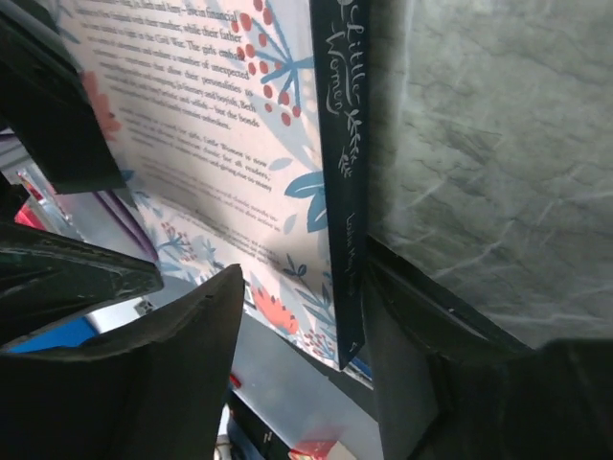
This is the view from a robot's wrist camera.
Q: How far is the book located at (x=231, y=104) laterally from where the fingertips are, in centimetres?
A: Best guess: 1.9 cm to the left.
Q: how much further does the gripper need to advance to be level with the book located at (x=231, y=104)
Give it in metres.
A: Close to 0.018 m.
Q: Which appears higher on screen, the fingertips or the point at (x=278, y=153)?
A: The point at (x=278, y=153) is higher in the frame.
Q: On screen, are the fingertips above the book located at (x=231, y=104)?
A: No.
